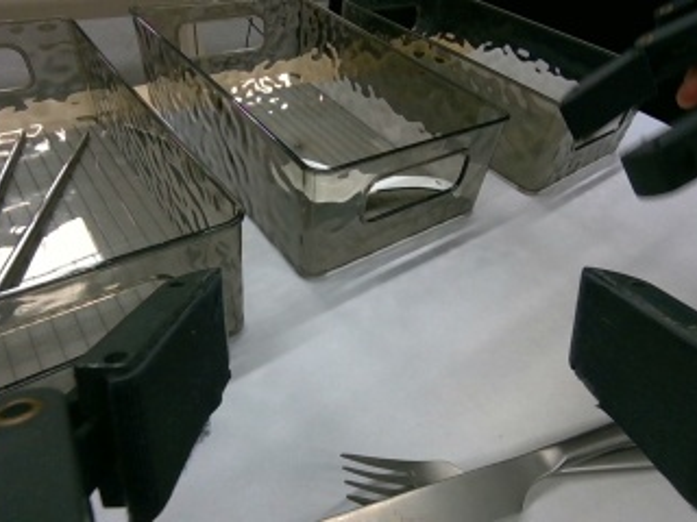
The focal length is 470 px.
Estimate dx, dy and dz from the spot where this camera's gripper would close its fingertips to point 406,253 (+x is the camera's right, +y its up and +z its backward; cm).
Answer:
(2.5, 1.3, -19.4)

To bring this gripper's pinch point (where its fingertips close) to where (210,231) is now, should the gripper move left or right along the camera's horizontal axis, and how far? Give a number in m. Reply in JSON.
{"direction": "left", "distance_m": 0.068}

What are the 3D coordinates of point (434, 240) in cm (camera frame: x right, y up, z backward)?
(5.9, 1.4, -31.9)

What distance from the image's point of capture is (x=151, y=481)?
69 mm

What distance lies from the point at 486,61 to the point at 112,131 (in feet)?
1.283

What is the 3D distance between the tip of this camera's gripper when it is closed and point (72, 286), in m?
0.120

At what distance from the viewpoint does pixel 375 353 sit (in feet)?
0.814

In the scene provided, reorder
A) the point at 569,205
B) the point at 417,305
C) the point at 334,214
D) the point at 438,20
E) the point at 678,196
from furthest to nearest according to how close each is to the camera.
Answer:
1. the point at 438,20
2. the point at 678,196
3. the point at 569,205
4. the point at 417,305
5. the point at 334,214

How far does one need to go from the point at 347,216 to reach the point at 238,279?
0.072 metres

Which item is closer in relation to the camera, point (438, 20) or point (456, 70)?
point (456, 70)

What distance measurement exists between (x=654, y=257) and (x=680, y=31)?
184mm

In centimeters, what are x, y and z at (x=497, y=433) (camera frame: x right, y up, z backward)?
(7.1, -8.2, -22.2)

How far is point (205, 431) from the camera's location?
208mm

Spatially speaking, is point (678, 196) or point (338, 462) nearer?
point (338, 462)

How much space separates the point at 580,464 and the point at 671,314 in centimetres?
17.1

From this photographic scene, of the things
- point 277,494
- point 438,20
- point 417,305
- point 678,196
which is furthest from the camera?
point 438,20

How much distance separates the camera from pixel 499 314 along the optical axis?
278 millimetres

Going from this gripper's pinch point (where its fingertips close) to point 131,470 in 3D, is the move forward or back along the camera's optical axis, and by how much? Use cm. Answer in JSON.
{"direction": "back", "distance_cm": 4.6}

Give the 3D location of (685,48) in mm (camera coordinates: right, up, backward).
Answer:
(149, 94, -203)

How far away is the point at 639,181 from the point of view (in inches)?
6.80

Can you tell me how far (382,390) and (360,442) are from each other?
0.097 feet

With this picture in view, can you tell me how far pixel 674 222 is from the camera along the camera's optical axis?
0.370 m

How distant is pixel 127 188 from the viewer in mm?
320

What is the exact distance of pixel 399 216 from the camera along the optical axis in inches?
11.43

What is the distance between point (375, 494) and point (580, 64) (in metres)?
0.437

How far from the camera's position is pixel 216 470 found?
197 mm

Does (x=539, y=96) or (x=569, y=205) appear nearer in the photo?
(x=539, y=96)
